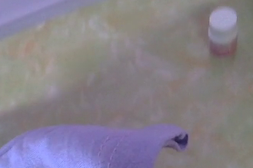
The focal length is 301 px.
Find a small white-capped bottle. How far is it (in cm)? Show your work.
Position in the image: (223, 31)
Opposite edges: (207, 31), (237, 31)
Span in pixels = 237 - 207 = 30 px
Real span ≈ 2.7 cm
Depth = focal length × real span / span in pixels = 301 × 2.7 / 30 = 27.1 cm
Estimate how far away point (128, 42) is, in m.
0.363
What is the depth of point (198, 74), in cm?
32.3
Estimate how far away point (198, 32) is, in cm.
34.2
